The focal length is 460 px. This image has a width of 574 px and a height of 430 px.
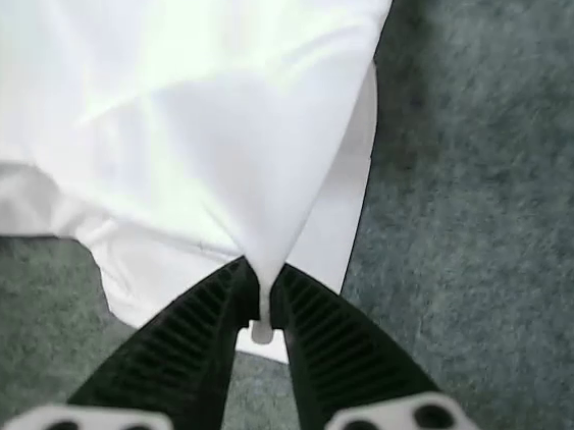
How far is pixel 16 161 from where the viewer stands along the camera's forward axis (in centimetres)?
20.7

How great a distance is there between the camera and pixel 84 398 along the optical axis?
0.082 meters

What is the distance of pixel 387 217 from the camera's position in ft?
0.704

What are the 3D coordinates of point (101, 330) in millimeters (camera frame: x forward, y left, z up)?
(227, 90, -56)

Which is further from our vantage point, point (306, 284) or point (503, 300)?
point (503, 300)

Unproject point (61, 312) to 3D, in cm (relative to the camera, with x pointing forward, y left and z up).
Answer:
(22.7, 10.9, -4.7)

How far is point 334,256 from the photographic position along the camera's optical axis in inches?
8.57

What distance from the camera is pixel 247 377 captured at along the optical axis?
0.228 metres

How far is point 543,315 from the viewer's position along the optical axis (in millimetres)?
218

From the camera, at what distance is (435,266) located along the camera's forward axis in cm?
21.7

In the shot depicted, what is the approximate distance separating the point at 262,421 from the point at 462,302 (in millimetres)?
113

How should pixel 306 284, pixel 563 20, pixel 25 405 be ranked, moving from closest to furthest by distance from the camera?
1. pixel 306 284
2. pixel 563 20
3. pixel 25 405

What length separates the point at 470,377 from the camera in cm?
22.3

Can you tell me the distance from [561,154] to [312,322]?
164 millimetres

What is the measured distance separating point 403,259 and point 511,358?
0.070 m

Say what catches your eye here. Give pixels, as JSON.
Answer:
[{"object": "shirt", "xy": [174, 99]}]

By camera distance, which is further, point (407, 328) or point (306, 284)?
point (407, 328)

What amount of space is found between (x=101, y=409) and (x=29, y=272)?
173 mm
